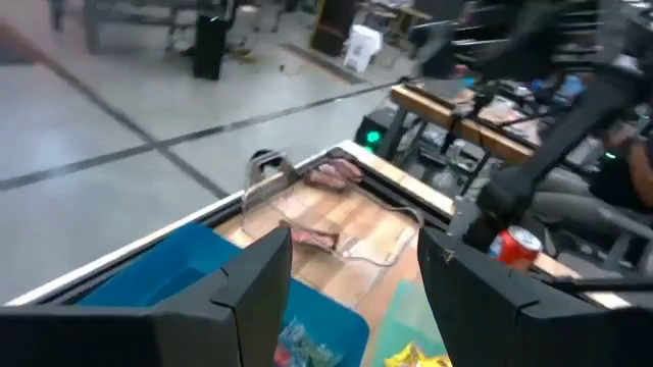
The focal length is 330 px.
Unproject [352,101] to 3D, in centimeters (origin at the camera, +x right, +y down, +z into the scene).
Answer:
(30.0, -106.2, 414.2)

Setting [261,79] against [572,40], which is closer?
[572,40]

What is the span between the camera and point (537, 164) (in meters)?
0.580

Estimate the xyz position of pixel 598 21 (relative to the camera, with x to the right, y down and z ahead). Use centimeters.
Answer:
(22.5, -13.7, 27.3)

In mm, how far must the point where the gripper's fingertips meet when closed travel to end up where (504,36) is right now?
312

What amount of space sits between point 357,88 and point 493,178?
14.386 feet

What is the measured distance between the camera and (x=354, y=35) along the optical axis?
16.413 feet

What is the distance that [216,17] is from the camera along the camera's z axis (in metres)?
3.003

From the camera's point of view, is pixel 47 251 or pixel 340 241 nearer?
pixel 340 241

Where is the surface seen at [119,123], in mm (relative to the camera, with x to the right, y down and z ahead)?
(-1381, -413, 2169)

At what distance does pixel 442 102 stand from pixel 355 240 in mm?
1364

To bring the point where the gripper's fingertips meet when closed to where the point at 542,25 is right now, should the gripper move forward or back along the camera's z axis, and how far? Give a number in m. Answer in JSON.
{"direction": "forward", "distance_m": 0.163}

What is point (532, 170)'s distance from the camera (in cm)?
58.4

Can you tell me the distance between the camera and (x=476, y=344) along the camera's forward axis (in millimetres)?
72

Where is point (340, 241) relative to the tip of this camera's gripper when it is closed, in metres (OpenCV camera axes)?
(0.010, 0.076, 0.466)

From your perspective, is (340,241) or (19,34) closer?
(340,241)

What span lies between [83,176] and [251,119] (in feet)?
4.667

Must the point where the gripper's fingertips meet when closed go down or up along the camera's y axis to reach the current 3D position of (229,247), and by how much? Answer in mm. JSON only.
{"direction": "down", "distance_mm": 56}

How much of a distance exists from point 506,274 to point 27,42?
3.754m

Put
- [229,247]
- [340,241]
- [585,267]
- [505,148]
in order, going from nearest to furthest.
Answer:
[229,247] < [340,241] < [505,148] < [585,267]

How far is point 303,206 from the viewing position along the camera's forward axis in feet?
2.032

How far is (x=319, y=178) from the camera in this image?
27.09 inches

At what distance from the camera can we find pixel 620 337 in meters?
0.041

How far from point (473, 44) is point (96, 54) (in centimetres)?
352.3

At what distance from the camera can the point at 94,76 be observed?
100.85 inches

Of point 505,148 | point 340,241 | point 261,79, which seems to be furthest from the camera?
point 261,79
